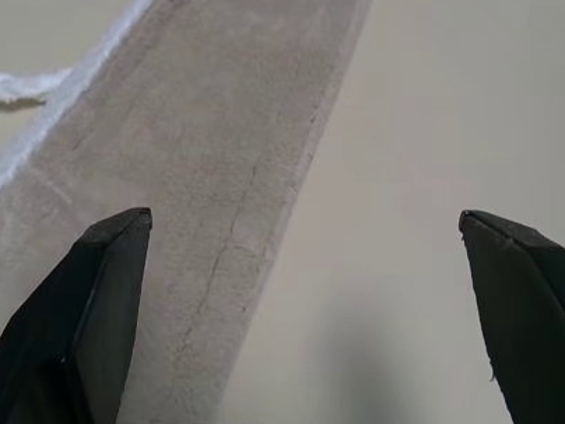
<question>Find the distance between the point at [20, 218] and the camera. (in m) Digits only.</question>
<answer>0.208</answer>
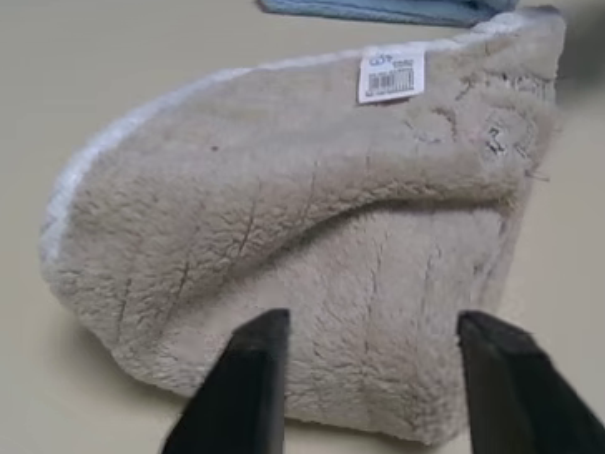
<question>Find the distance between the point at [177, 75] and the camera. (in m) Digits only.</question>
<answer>0.386</answer>
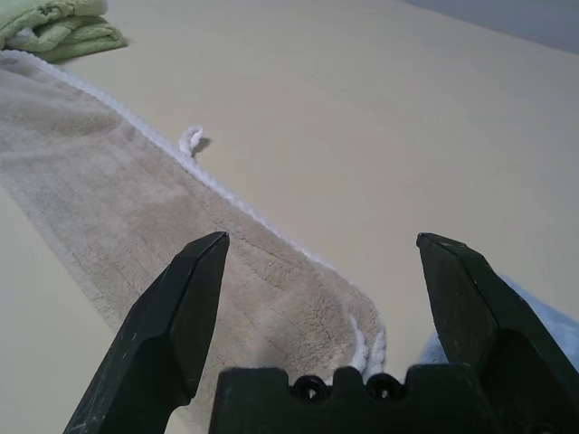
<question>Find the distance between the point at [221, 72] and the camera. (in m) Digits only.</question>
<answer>0.470</answer>
